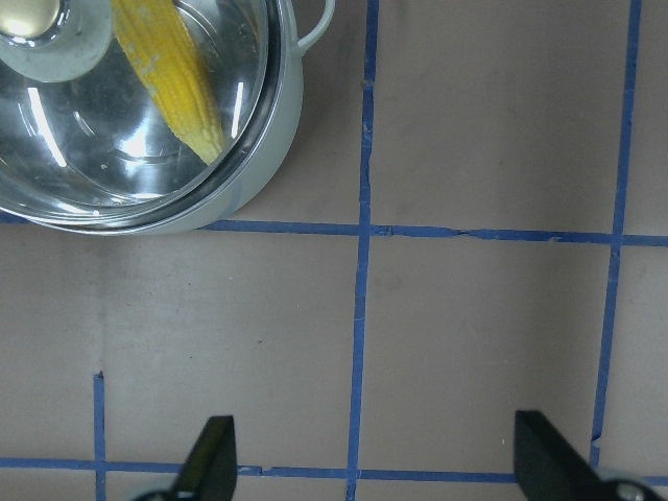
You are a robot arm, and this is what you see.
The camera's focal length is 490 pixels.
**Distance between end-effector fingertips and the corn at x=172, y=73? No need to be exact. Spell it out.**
Eleven inches.

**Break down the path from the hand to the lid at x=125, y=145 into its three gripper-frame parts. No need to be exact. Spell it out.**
Left by seven inches; up by five inches; forward by ten inches.

